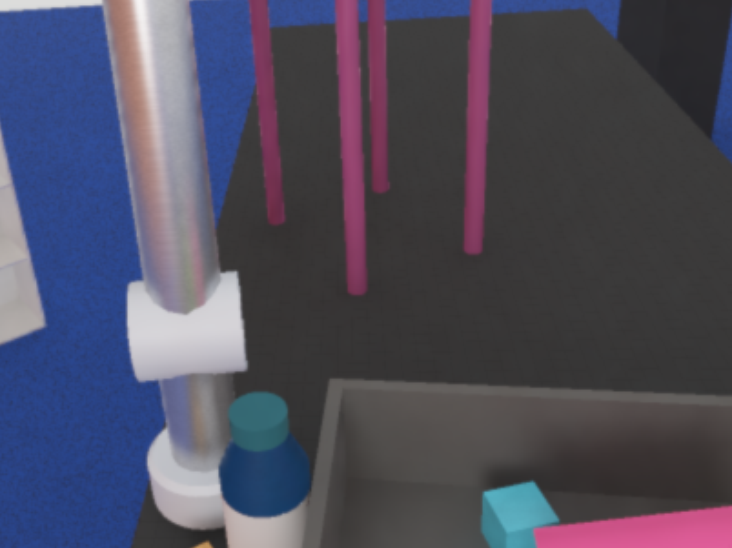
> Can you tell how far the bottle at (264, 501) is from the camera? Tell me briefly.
About 17.6 inches.
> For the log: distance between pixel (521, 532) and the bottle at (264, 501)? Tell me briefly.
About 5.8 inches apart.
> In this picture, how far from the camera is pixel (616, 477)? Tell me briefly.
Maybe 21.9 inches.
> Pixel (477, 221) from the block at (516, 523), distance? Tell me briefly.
roughly 13.7 inches
